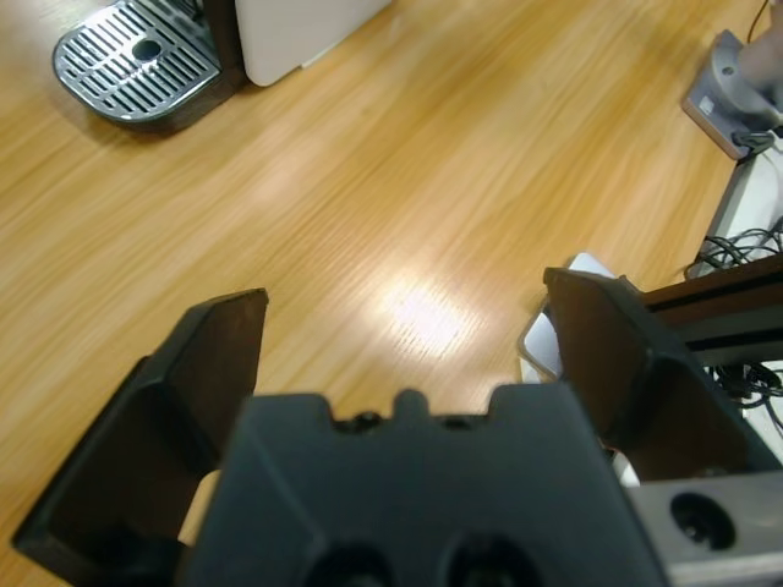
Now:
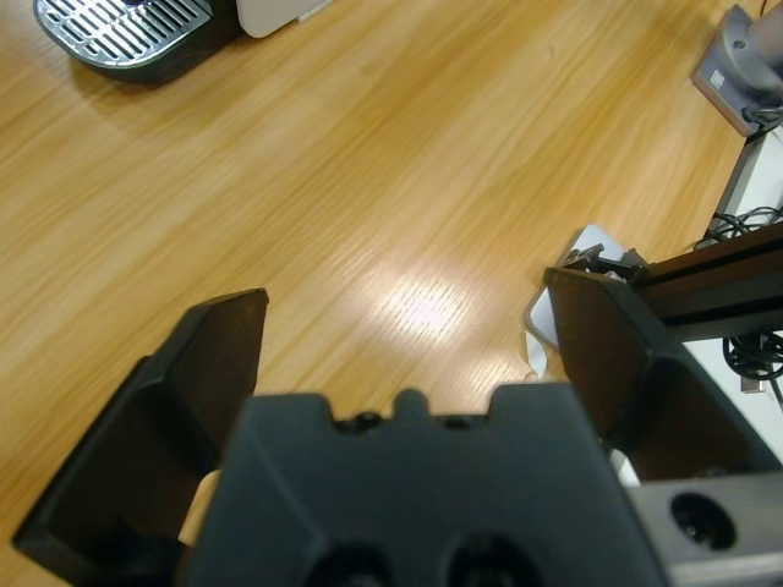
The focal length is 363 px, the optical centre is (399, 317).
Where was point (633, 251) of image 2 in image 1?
[623, 277]
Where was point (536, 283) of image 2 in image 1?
[529, 310]
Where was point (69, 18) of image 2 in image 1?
[86, 74]
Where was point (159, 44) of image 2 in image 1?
[172, 98]
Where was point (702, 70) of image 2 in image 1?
[692, 96]
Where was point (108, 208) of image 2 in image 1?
[126, 250]
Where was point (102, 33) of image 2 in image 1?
[117, 88]
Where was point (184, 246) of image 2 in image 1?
[196, 284]
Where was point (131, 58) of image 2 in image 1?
[145, 111]
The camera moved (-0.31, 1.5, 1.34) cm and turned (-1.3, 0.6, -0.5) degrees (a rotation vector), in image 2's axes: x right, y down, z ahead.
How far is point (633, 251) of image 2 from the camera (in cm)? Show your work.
Same point in image 1: (623, 277)
Lens distortion: small
Without the rotation = (623, 277) rotated by (1.3, -0.6, 0.5) degrees = (619, 271)
Disparity in y = 271 − 251 = 20 px
Pixels from centre = 271 − 317 = -46 px
Depth = (focal length × move down − pixels from centre × move ahead) ÷ disparity = (363 × 1.5 − (-46) × 1.34) ÷ 20 = (544.5 − (-61.64)) ÷ 20 = 606.14 ÷ 20 = 30.3 cm
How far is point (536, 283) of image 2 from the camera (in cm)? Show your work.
Same point in image 1: (529, 310)
Lens distortion: small
Without the rotation = (529, 310) rotated by (1.3, -0.6, 0.5) degrees = (525, 303)
Disparity in y = 303 − 283 = 20 px
Pixels from centre = 303 − 317 = -14 px
Depth = (focal length × move down − pixels from centre × move ahead) ÷ disparity = (363 × 1.5 − (-14) × 1.34) ÷ 20 = (544.5 − (-18.76)) ÷ 20 = 563.26 ÷ 20 = 28.2 cm
